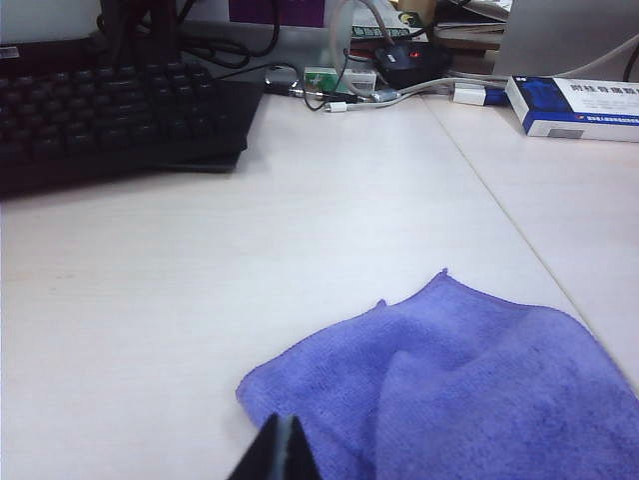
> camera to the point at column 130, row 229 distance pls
0.334 meters
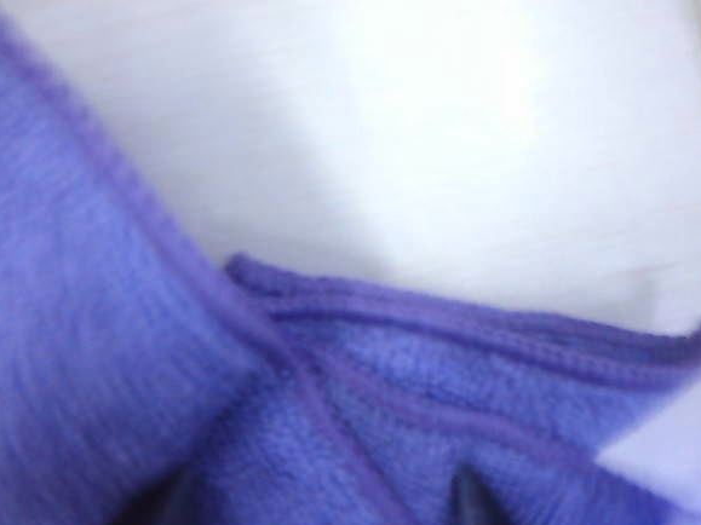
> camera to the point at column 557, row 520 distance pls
0.090 meters
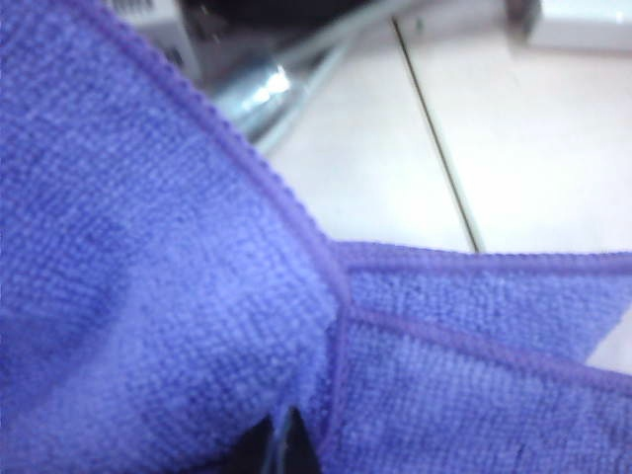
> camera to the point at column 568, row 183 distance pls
0.116 meters
